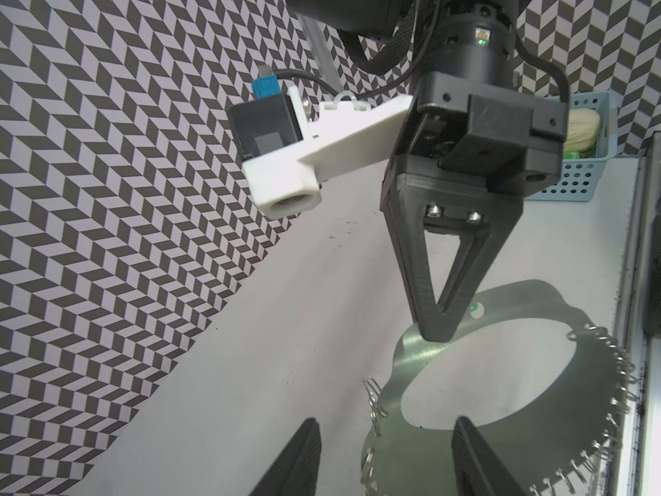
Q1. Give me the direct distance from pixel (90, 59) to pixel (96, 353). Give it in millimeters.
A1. ~416 millimeters

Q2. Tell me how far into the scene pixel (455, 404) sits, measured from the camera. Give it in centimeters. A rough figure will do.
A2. ~33 centimeters

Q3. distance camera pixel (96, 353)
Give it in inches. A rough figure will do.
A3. ~20 inches

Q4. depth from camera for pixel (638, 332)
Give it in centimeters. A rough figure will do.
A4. ~28 centimeters

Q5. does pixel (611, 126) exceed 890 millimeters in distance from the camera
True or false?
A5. False

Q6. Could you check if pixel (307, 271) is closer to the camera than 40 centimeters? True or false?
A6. False

